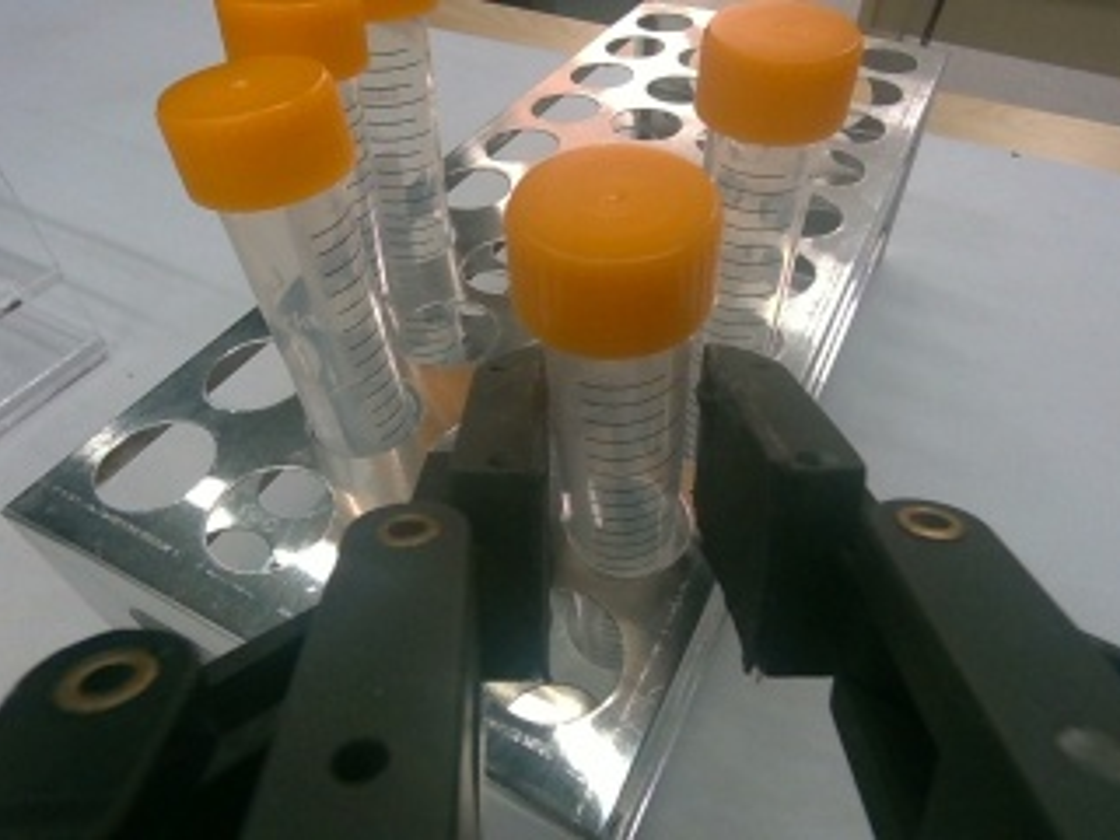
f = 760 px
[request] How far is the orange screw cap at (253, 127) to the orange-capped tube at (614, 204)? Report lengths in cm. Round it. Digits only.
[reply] 5
